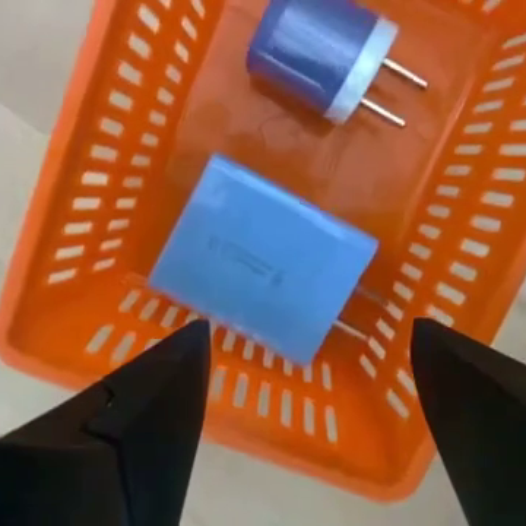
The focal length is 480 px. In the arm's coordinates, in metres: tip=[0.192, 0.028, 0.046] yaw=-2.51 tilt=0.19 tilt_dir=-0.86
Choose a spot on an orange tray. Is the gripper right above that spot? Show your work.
Orange tray: pixel (515, 235)
Spot straight below the gripper: (311, 315)
Error right in the image ≈ 0.046 m
Error up in the image ≈ 0.024 m
Image right, in the arm's axes = (cos(yaw), sin(yaw)) = (cos(-2.51), sin(-2.51)) = (-0.807, -0.590)
Image up, in the arm's axes = (-sin(yaw), cos(yaw)) = (0.590, -0.807)
Move = error right · image right + error up · image up = 0.046 · (-0.807, -0.590) + 0.024 · (0.590, -0.807) = (-0.023, -0.047) m
Target = tip + move = (0.192, 0.028) + (-0.023, -0.047) = (0.169, -0.019) m
Length of the move = √((-0.023)² + (-0.047)²) = 0.052 m
Lined up (within 0.02 m)? 0.052 ≥ 0.02, so no
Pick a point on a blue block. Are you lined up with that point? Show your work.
Blue block: pixel (262, 259)
Spot straight below the gripper: (311, 315)
Error right in the image ≈ -0.013 m
Error up in the image ≈ 0.016 m
Image right, in the arm's axes = (cos(yaw), sin(yaw)) = (cos(-2.51), sin(-2.51)) = (-0.807, -0.590)
Image up, in the arm's axes = (-sin(yaw), cos(yaw)) = (0.590, -0.807)
Move = error right · image right + error up · image up = -0.013 · (-0.807, -0.590) + 0.016 · (0.590, -0.807) = (0.020, -0.005) m
Target = tip + move = (0.192, 0.028) + (0.020, -0.005) = (0.212, 0.023) m
Length of the move = √(0.020² + (-0.005)²) = 0.021 m
Lined up (within 0.02 m)? 0.021 ≥ 0.02, so no
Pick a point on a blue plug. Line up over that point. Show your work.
Blue plug: pixel (317, 54)
Spot straight below the gripper: (311, 315)
Error right in the image ≈ 0.001 m
Error up in the image ≈ 0.069 m
Image right, in the arm's axes = (cos(yaw), sin(yaw)) = (cos(-2.51), sin(-2.51)) = (-0.807, -0.590)
Image up, in the arm's axes = (-sin(yaw), cos(yaw)) = (0.590, -0.807)
Move = error right · image right + error up · image up = 0.001 · (-0.807, -0.590) + 0.069 · (0.590, -0.807) = (0.040, -0.056) m
Target = tip + move = (0.192, 0.028) + (0.040, -0.056) = (0.232, -0.028) m
Length of the move = √(0.040² + (-0.056)²) = 0.069 m
Lined up before moving (within 0.02 m)? 0.069 ≥ 0.02, so no
